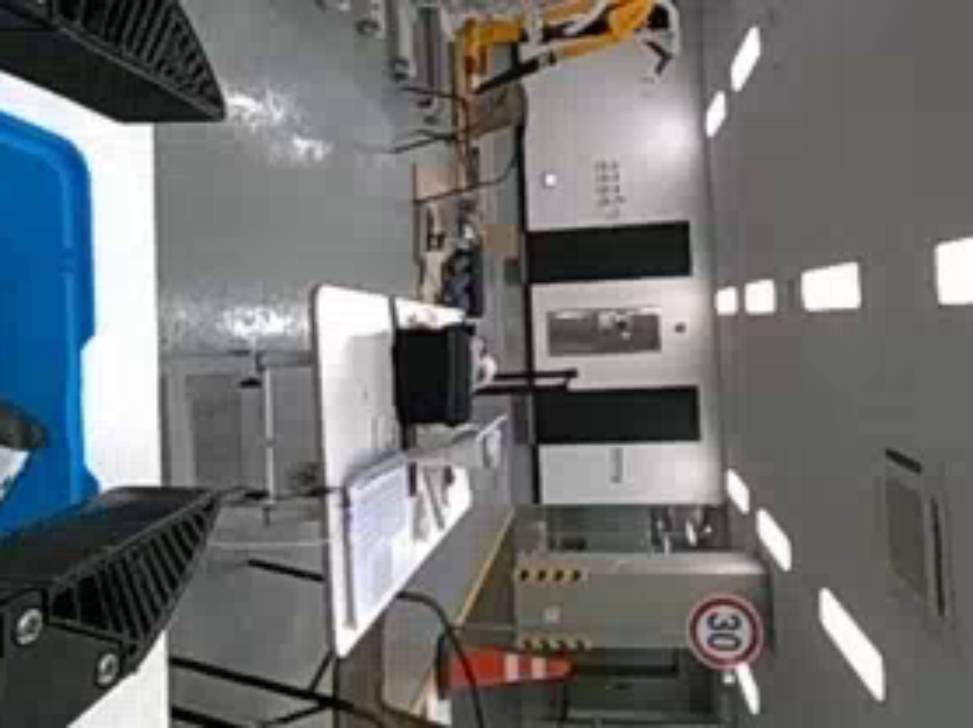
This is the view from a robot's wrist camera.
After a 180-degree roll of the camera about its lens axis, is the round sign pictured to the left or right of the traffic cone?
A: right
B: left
B: left
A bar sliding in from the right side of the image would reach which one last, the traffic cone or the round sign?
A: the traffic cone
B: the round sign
A: the traffic cone
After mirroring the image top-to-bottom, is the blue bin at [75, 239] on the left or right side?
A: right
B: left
B: left
